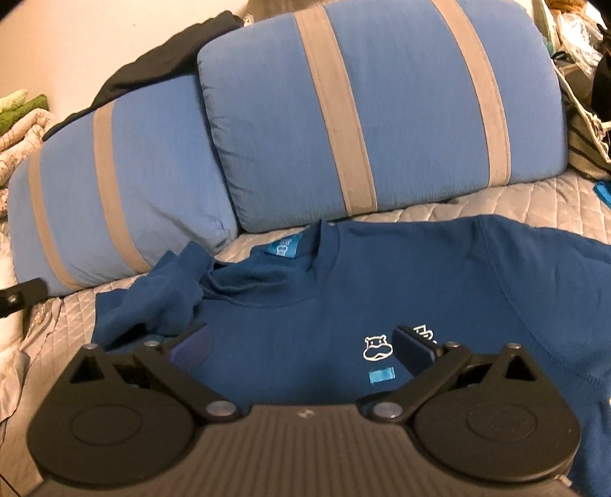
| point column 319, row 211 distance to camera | 376 mm |
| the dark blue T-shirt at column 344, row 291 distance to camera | 280 mm |
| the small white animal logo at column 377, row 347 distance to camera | 221 mm |
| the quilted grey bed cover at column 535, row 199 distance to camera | 286 mm |
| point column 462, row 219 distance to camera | 278 mm |
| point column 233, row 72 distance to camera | 311 mm |
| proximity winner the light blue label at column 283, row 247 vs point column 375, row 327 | Point column 375, row 327 |
